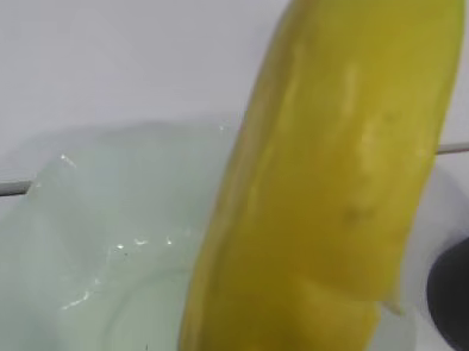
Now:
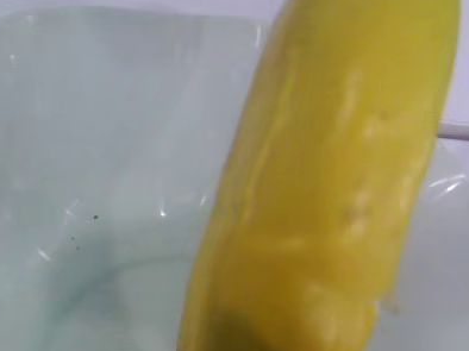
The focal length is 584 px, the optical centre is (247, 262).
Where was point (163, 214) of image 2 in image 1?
[165, 245]
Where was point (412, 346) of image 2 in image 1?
hidden
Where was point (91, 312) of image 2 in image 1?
[131, 310]
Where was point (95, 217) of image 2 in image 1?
[125, 253]
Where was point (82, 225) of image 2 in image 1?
[119, 259]
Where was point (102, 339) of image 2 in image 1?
[141, 325]
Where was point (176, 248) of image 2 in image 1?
[177, 264]
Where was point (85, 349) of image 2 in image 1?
[131, 332]
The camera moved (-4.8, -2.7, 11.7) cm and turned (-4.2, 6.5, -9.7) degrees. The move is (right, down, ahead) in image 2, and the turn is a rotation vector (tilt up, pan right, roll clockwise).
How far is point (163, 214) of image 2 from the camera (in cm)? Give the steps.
In image 1: (165, 245)
Lens distortion: small
With the camera's turn undone = (165, 245) rotated by (4.2, -6.5, 9.7) degrees = (104, 182)
Disparity in x = 104 - 163 = -59 px
Pixels from centre = 104 - 247 = -143 px
Depth = (focal length * move right - pixels from centre * move ahead) / disparity = (584 * (-4.8) - (-143) * 11.7) / (-59) = (-2803.2 - (-1673.1)) / (-59) = -1130.1 / (-59) = 19.2 cm
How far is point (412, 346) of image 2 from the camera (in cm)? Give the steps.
In image 1: hidden, so can't triangulate
Depth by eye: about 20.0 cm
